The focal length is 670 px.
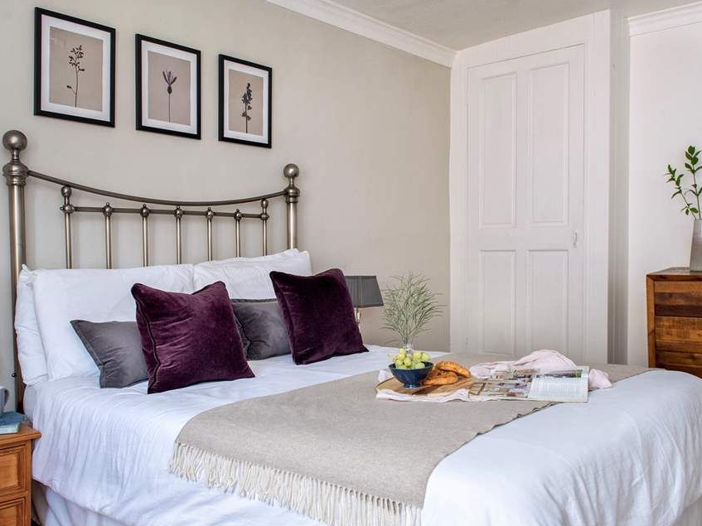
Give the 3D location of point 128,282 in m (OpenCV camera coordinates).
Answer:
(-0.90, 0.08, 2.71)

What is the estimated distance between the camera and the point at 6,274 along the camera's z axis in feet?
8.67

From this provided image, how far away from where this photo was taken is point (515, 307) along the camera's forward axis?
475cm

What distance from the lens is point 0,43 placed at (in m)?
2.62

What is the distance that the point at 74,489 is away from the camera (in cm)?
213

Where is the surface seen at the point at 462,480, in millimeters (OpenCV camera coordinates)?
(225, 442, 1373)

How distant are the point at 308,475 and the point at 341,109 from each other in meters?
2.93

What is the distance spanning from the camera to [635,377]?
93.3 inches

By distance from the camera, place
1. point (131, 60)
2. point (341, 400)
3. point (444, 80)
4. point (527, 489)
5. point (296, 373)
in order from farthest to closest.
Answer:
point (444, 80)
point (131, 60)
point (296, 373)
point (341, 400)
point (527, 489)

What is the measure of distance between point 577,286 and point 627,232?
516 mm

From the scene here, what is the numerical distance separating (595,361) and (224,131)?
2715 mm

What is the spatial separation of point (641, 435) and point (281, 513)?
3.13 ft

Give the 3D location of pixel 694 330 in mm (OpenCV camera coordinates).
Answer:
(1886, 368, 3738)

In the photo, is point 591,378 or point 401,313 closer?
point 591,378

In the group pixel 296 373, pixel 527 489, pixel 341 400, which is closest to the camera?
pixel 527 489

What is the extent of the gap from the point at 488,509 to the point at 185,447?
887 millimetres

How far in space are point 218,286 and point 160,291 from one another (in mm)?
294

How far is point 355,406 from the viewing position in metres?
1.96

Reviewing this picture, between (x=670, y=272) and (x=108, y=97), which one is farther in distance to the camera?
(x=670, y=272)

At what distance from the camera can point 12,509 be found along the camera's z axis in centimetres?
216

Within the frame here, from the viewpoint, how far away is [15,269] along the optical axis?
2592 millimetres

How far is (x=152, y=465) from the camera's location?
1.90 m
